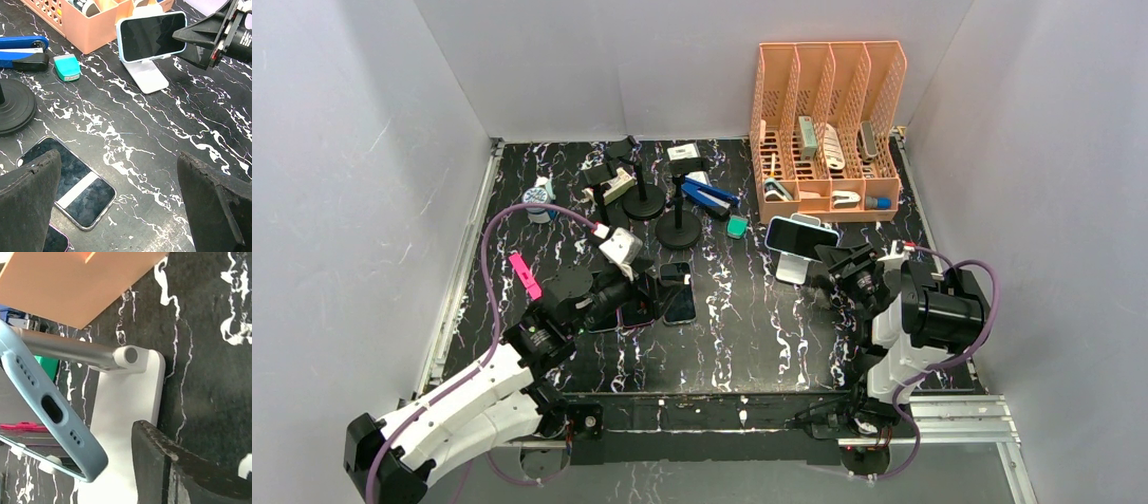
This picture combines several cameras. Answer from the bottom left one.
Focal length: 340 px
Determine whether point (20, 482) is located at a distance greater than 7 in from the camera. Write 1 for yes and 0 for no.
1
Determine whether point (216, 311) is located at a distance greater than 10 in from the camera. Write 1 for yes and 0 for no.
0
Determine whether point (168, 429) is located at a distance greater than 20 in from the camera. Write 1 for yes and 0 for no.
0
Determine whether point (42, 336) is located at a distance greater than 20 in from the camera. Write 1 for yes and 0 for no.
0
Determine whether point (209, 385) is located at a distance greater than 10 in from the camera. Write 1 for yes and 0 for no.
0
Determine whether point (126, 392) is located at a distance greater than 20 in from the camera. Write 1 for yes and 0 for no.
0
